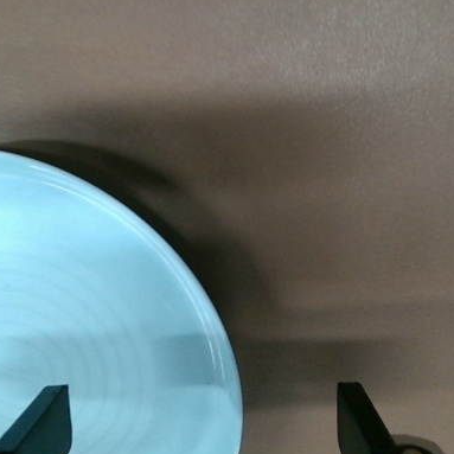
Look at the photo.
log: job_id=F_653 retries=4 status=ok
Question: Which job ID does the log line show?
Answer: F_653

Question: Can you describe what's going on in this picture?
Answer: A pale blue, round, glossy dish is partly in view on the left, resting on a plain brown surface. Dark gripper fingers poke in along the bottom edge, and soft shadows spread across the surface. Nothing else seems to be lying around.

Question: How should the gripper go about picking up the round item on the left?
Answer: Grip it gently by the rim and keep it level, since its smooth surface could slip.

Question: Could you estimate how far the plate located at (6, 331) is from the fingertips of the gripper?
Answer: 3.3 inches

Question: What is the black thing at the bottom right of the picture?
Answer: A gripper finger

